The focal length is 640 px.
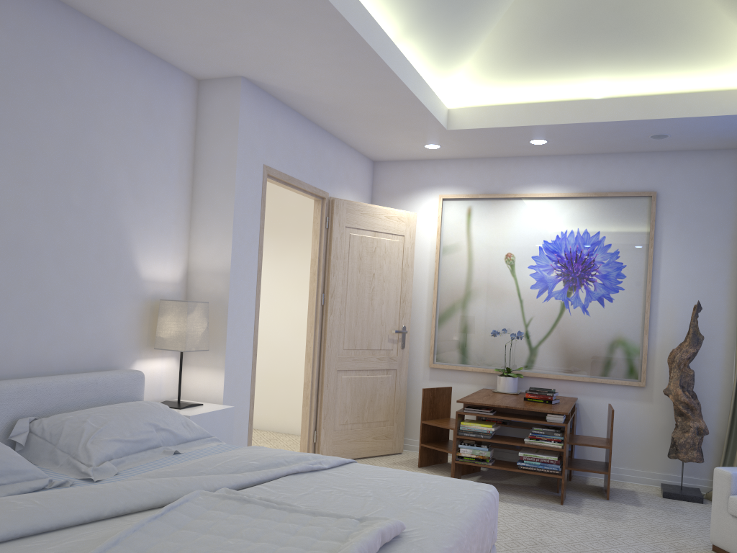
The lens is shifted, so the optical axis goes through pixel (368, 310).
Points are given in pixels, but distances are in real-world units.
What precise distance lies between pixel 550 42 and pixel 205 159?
228 cm

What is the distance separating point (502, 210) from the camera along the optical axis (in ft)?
17.1

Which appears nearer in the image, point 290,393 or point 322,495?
point 322,495

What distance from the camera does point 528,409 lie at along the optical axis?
4.22 meters

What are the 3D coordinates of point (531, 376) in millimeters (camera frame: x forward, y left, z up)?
(5073, -1298, -521)

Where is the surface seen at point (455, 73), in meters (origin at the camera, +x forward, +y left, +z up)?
(4.38, -0.60, 1.63)

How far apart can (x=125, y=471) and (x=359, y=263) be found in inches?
111

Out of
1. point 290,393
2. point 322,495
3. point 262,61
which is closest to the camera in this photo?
point 322,495

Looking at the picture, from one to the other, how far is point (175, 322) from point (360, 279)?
1.87m

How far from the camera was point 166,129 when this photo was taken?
3.57 metres

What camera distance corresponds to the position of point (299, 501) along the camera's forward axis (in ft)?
7.10

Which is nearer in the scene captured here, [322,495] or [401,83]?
[322,495]

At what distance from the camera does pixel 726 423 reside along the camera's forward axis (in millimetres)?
4587

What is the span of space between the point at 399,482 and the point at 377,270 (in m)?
2.77

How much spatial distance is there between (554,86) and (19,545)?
4023 mm

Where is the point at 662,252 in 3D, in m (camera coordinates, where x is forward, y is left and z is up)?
(4.77, -2.20, 0.44)

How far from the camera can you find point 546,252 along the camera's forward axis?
5.07 m

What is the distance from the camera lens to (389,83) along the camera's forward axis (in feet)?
12.1

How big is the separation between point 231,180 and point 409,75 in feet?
3.96

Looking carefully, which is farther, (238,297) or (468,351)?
(468,351)

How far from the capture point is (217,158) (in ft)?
12.3

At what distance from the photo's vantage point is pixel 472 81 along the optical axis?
14.5 feet

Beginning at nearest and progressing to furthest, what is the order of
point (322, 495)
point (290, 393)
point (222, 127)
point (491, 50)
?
1. point (322, 495)
2. point (222, 127)
3. point (491, 50)
4. point (290, 393)
